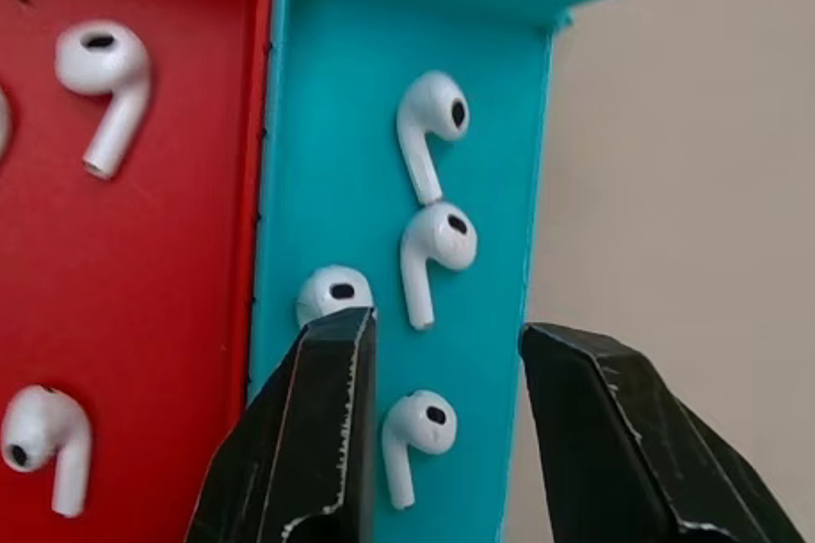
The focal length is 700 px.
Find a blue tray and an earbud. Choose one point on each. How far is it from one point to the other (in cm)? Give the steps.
Blue tray: at (372, 11), depth ~ 15.7 cm
Earbud: at (100, 56), depth ~ 13.8 cm
Offset in the image plane ~ 5.5 cm
Depth offset = 15.7 - 13.8 = 1.9 cm
Straight-line distance = sqrt(offset in the image plane**2 + depth offset**2) = sqrt(5.5**2 + 1.9**2) = 5.8 cm
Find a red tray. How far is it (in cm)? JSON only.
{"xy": [88, 287], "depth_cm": 14.8}
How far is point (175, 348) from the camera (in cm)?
15.6
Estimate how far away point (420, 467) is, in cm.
17.4
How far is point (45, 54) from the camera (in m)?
0.14
